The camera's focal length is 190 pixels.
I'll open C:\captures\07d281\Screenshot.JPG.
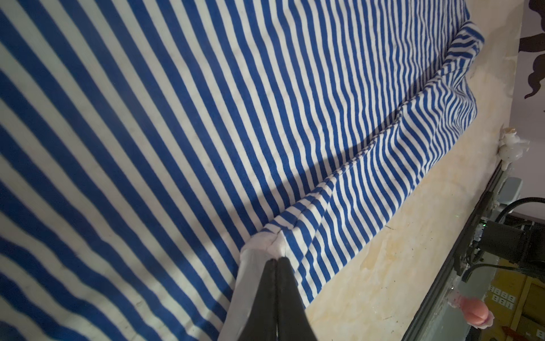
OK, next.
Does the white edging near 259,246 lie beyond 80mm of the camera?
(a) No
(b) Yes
(b)
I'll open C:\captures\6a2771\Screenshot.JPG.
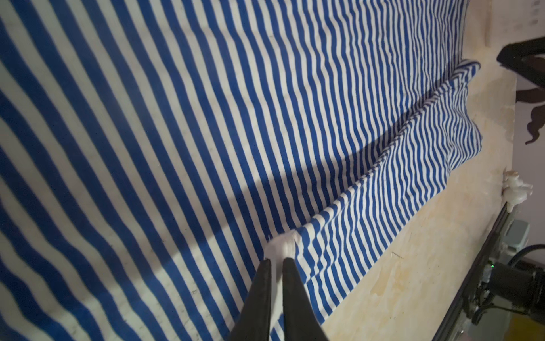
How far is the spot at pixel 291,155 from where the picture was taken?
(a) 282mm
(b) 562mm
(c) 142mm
(c)
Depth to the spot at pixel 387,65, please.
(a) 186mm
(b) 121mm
(a)
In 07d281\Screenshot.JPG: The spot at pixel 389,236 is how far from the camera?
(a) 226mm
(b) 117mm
(a)
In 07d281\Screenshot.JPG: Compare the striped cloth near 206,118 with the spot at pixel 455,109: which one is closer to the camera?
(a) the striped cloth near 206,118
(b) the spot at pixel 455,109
(a)
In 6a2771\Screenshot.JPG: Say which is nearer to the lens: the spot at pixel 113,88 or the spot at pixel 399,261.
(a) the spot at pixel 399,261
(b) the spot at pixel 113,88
(b)
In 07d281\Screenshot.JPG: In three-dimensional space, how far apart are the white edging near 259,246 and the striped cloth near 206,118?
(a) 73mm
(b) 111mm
(a)
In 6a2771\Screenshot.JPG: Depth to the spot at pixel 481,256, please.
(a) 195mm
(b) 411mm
(b)
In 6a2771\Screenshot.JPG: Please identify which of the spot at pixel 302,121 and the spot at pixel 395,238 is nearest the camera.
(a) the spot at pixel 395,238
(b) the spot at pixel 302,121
(b)
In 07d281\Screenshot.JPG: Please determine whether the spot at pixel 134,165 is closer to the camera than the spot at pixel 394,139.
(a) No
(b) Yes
(b)
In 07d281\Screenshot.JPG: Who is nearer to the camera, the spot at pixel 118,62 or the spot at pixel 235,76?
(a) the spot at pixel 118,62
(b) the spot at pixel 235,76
(a)
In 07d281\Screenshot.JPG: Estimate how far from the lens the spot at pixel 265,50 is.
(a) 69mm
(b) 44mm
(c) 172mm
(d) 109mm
(d)
